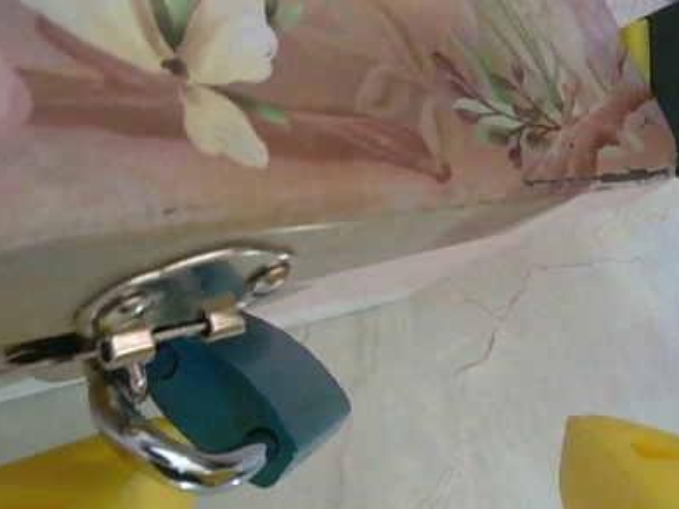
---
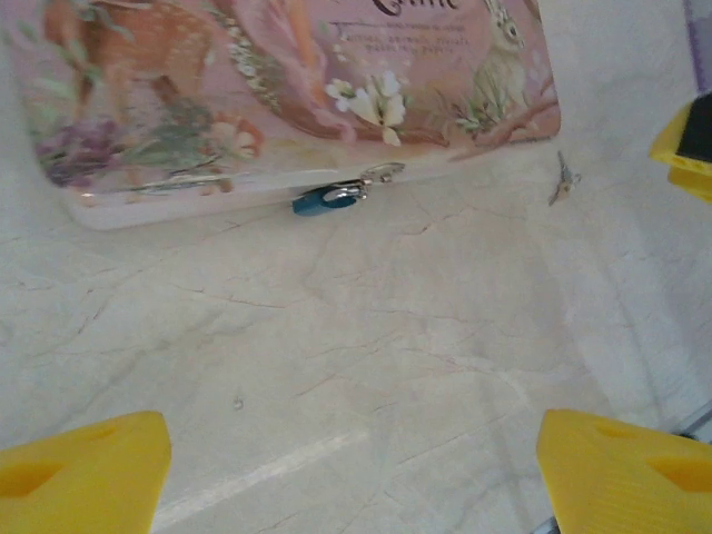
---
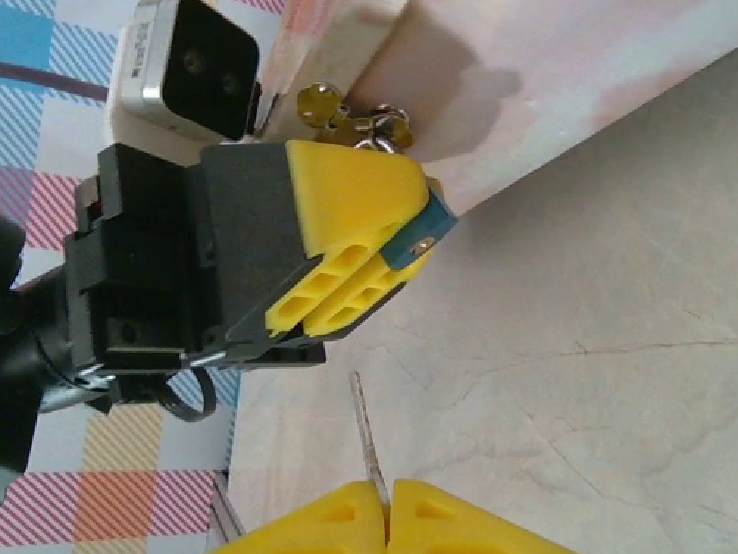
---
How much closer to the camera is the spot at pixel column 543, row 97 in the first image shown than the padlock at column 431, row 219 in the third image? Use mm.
58 millimeters
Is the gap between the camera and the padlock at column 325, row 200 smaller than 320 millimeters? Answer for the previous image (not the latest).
yep
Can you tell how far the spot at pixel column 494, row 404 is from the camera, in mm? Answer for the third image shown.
258 millimeters
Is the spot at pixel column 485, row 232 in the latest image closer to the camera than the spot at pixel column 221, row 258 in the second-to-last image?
nope
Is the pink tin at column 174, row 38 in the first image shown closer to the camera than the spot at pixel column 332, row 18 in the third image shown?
yep
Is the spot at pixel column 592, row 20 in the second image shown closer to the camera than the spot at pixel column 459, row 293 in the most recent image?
nope
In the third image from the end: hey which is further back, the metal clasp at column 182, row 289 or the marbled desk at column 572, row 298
the marbled desk
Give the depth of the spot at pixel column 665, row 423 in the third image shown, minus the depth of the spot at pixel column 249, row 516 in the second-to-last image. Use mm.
-45 millimeters
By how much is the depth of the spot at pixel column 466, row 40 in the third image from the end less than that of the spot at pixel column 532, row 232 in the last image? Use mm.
154 millimeters
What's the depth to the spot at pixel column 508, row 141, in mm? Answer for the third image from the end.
94 millimeters
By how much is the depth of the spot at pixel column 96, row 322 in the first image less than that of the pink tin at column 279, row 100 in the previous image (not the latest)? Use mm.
93 millimeters
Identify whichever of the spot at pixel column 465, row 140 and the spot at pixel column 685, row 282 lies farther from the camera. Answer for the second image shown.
the spot at pixel column 685, row 282
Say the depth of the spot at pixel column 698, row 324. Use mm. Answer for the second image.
472 millimeters
